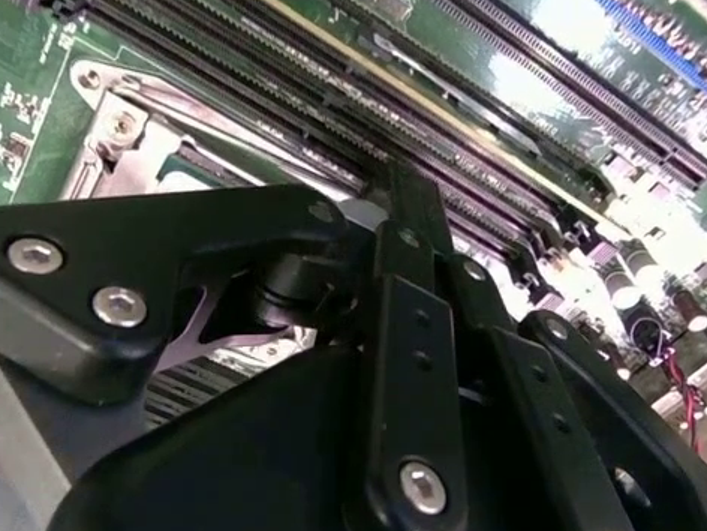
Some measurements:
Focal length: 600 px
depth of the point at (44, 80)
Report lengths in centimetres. 15.1 cm
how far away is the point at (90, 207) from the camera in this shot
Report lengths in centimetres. 8.7 cm
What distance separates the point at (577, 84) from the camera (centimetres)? 13.9 cm
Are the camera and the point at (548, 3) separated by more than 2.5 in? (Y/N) Y
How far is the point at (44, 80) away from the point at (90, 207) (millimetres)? 85 mm
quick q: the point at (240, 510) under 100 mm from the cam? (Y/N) Y
